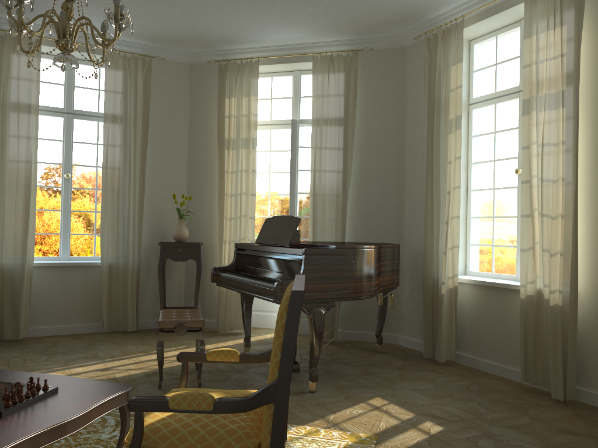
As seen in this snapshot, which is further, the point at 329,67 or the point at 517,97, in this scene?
the point at 329,67

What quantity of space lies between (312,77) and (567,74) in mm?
3384

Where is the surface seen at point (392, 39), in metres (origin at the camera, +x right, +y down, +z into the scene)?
(1.10, -2.16, 6.08)

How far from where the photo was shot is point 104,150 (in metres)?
6.21

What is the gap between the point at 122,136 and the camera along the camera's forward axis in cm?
632

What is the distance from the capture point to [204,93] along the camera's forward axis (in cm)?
683

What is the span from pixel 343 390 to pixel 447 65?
3329 mm

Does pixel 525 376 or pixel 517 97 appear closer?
pixel 525 376

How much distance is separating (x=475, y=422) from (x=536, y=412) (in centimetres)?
56

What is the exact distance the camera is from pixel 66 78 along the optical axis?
21.2ft

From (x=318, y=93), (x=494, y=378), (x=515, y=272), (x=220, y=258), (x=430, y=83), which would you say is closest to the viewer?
(x=494, y=378)

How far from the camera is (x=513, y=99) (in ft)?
16.7

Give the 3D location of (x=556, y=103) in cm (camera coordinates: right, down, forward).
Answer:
(206, -96, 414)

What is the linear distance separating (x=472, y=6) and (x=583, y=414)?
3801 mm

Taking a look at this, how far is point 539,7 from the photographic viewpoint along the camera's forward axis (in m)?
4.32

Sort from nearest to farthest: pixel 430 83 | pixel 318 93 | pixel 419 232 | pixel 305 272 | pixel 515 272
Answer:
1. pixel 305 272
2. pixel 515 272
3. pixel 430 83
4. pixel 419 232
5. pixel 318 93

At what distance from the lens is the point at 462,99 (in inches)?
219

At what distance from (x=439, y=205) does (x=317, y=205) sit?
1458mm

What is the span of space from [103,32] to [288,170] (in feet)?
13.1

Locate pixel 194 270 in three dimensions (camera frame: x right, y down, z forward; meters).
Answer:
(-1.38, 0.62, 6.82)

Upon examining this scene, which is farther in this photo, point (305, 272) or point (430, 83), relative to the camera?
point (430, 83)

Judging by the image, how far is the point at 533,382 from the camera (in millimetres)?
4338

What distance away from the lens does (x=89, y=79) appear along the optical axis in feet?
21.6
